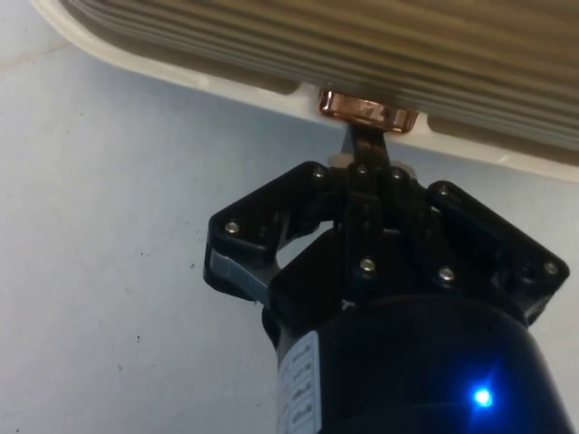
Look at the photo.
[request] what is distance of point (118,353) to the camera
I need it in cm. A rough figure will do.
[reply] 46
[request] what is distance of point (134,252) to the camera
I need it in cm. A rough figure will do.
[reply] 43
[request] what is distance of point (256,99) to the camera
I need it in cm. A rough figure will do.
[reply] 26
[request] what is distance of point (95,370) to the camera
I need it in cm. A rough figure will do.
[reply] 46
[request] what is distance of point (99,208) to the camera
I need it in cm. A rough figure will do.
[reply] 42
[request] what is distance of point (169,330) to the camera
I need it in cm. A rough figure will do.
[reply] 45
